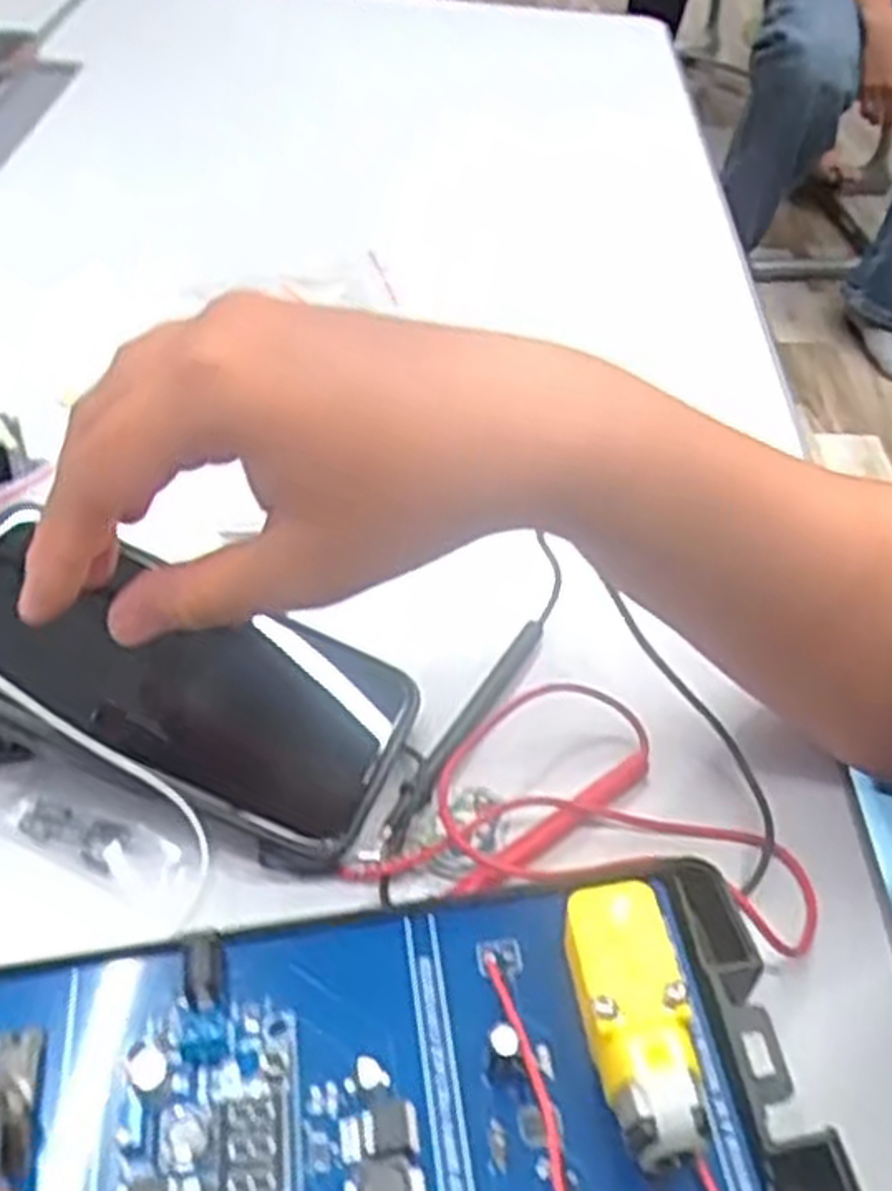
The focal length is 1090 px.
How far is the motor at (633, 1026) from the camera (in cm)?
25.9
